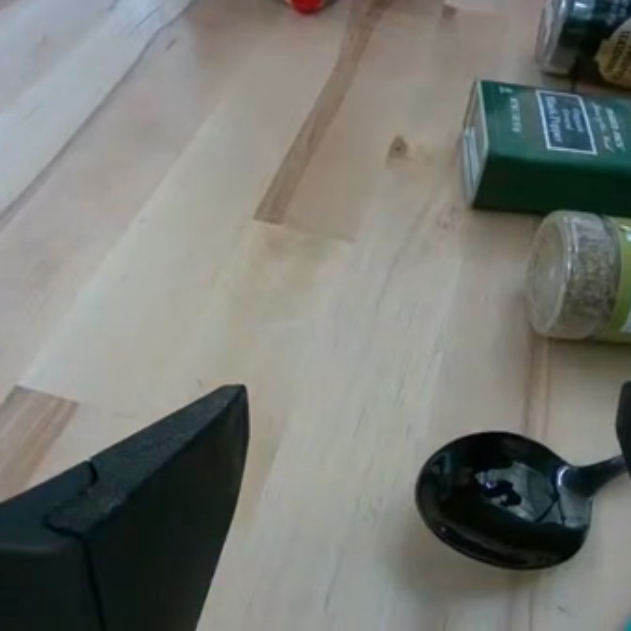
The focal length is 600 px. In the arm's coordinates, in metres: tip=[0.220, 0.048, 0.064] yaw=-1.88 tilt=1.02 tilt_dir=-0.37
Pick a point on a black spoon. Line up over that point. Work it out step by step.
Black spoon: at (496, 502)
Where the gripper would land: (390, 544)
Error right in the image ≈ 0.025 m
Error up in the image ≈ 0.004 m
Image right, in the arm's axes = (cos(yaw), sin(yaw)) = (cos(-1.88), sin(-1.88)) = (-0.304, -0.953)
Image up, in the arm's axes = (-sin(yaw), cos(yaw)) = (0.953, -0.304)
Move = error right × image right + error up × image up = 0.025 × (-0.304, -0.953) + 0.004 × (0.953, -0.304) = (-0.004, -0.025) m
Target = tip + move = (0.220, 0.048) + (-0.004, -0.025) = (0.216, 0.023) m
Distance to move = √((-0.004)² + (-0.025)²) = 0.025 m
Lined up before moving (within 0.02 m)? 0.025 ≥ 0.02, so no
